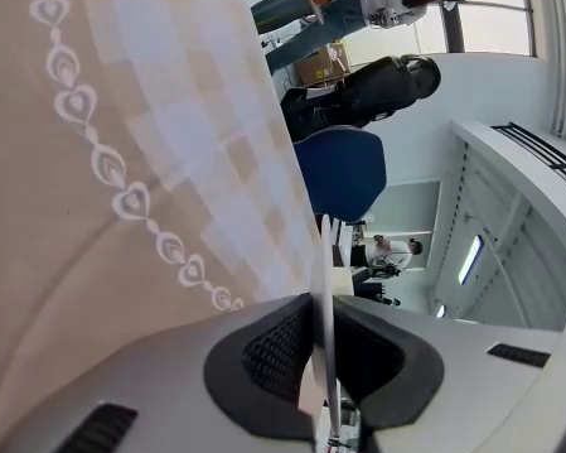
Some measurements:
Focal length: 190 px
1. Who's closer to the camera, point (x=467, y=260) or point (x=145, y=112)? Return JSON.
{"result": "point (x=145, y=112)"}
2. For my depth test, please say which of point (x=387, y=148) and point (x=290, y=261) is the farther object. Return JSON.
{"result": "point (x=387, y=148)"}
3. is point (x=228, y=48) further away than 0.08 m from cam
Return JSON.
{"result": true}
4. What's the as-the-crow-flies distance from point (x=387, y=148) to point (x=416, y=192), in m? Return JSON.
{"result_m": 1.21}
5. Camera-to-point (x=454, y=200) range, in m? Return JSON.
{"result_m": 2.97}
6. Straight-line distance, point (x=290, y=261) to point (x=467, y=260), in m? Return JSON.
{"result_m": 3.46}
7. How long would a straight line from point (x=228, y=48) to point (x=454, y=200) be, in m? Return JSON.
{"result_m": 4.59}
